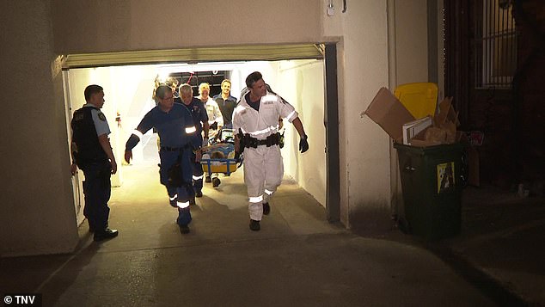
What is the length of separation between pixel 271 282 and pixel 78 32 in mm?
3338

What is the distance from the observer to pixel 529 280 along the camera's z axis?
444 cm

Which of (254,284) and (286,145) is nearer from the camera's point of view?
(254,284)

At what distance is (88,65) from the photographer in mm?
6152

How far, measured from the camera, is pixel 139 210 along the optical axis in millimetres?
7672

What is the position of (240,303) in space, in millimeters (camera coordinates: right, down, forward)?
(-269, 1257, 4250)

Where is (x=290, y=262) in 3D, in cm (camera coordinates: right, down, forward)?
(19, 111, 516)

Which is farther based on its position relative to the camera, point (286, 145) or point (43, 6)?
point (286, 145)

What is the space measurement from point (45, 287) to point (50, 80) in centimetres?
214

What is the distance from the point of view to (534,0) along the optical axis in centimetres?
695

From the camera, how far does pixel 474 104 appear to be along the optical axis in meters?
8.46

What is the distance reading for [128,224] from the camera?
22.7 feet

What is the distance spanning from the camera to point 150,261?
17.6 feet

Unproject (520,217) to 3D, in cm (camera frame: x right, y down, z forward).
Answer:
(309, 79, 634)

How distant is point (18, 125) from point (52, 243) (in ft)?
4.44

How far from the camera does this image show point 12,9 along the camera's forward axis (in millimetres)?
5250

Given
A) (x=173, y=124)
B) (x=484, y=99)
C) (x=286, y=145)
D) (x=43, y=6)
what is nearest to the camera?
(x=43, y=6)

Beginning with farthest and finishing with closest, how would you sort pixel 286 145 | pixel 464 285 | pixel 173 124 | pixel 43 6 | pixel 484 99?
pixel 286 145 → pixel 484 99 → pixel 173 124 → pixel 43 6 → pixel 464 285

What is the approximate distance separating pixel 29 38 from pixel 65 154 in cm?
129

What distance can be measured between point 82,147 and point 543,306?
16.2 ft

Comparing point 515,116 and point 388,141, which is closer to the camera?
point 388,141

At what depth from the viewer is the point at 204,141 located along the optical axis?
341 inches

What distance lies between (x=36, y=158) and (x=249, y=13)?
2.80 metres
